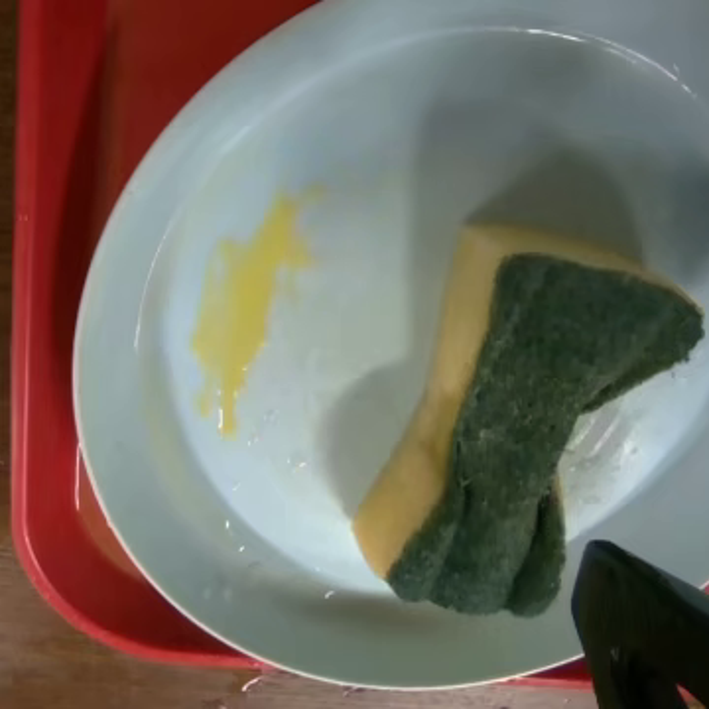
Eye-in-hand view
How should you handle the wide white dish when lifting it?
Grip it firmly by the rim and keep it level, since it is wet and could slip.
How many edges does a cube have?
A cube has twelve edges.
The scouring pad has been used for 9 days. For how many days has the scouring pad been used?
9 days.
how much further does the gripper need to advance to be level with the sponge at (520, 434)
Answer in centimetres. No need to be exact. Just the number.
5
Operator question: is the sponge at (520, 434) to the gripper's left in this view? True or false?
False.
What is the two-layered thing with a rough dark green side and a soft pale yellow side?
It is a scrubbing sponge.
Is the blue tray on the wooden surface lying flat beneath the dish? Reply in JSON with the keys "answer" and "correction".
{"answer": "yes", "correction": "The tray beneath the dish is red, not blue."}
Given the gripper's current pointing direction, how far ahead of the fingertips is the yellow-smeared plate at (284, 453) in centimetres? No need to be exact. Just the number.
8
